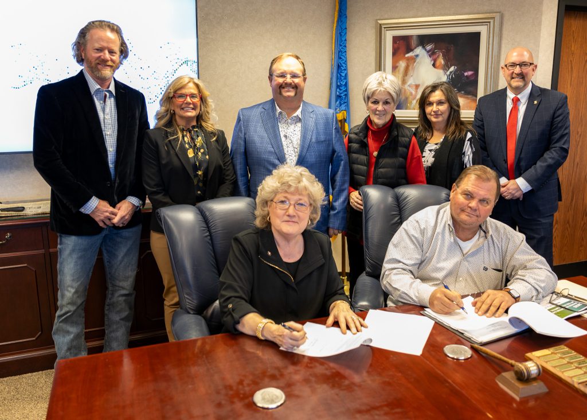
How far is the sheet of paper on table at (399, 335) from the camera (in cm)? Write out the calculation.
Endpoints: (365, 321), (430, 333)
True span ≈ 20.2 cm
Span in pixels = √((430 − 365)² + (333 − 321)²) = 66 px
Focal length ≈ 480 px
Distance = focal length × true span / span in pixels = 480 × 20.2 / 66 = 146.9 cm
